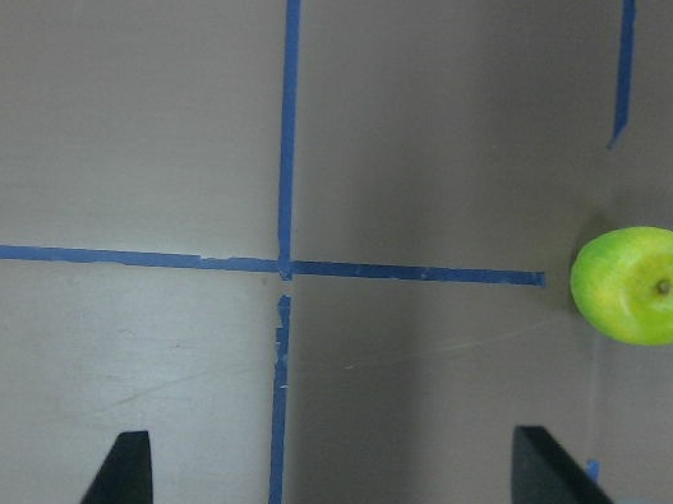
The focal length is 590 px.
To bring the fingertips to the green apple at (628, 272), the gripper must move 21.2 centimetres to the right, 0.4 centimetres up and 22.9 centimetres forward.
